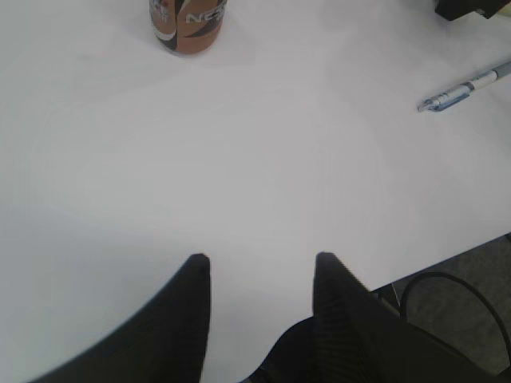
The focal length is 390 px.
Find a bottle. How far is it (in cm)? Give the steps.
Location: (187, 25)
Edges: (154, 26), (220, 26)
Apparent size = 220 − 154 = 66 px
True size ≈ 5.1 cm
Distance = focal length × true size ÷ apparent size = 390 × 5.1 ÷ 66 = 30.1 cm
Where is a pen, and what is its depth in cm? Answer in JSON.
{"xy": [442, 101], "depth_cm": 37.6}
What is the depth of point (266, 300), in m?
0.323
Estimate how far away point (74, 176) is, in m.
0.303
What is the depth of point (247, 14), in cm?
35.6
